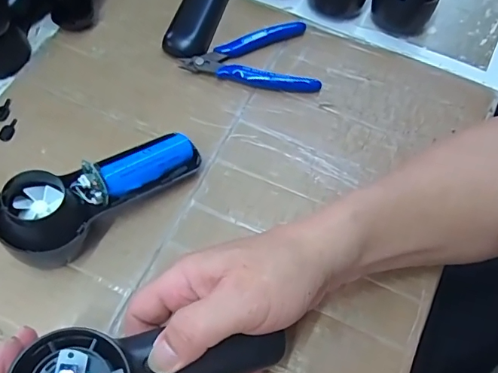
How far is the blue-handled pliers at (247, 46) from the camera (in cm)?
41.2
